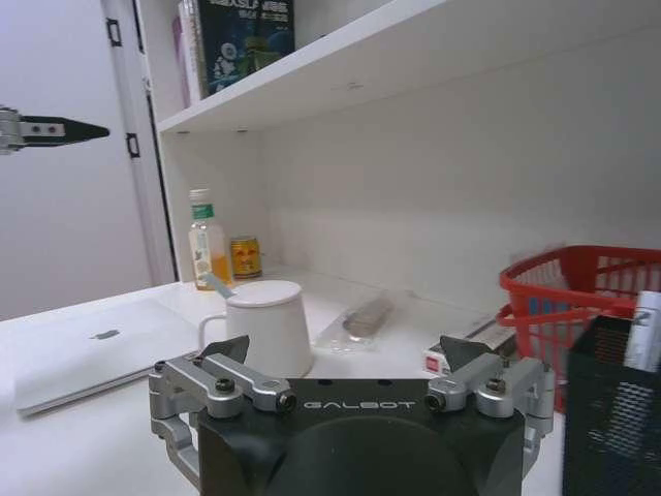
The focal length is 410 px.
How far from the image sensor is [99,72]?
78.03 inches

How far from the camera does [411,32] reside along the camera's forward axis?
339 millimetres

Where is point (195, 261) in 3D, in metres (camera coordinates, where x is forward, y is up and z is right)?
(0.817, -0.022, -0.262)

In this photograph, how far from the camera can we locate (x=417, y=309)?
2.024 feet

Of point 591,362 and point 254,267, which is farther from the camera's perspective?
point 254,267

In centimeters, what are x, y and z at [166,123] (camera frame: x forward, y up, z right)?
(79.7, 25.3, -31.4)

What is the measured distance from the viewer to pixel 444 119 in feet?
1.869

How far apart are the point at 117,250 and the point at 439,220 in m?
2.074

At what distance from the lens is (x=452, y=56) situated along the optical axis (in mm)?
421

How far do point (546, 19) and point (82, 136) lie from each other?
39.4 centimetres

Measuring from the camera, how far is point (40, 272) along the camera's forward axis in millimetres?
2103

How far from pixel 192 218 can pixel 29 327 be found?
332 millimetres

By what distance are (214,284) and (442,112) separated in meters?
0.391

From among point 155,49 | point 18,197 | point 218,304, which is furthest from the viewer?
point 18,197

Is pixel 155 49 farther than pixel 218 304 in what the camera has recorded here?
Yes

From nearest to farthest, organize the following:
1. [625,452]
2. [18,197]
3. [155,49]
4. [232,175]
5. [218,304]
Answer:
1. [625,452]
2. [218,304]
3. [155,49]
4. [232,175]
5. [18,197]

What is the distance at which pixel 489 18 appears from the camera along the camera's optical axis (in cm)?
31.6

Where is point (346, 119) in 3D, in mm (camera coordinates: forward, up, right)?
(731, 238, 38)

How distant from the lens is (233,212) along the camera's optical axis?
3.160ft

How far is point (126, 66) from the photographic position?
2.055 m

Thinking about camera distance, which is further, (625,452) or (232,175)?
(232,175)

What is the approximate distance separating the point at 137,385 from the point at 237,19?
65.3cm

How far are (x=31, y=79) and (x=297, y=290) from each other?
82.36 inches
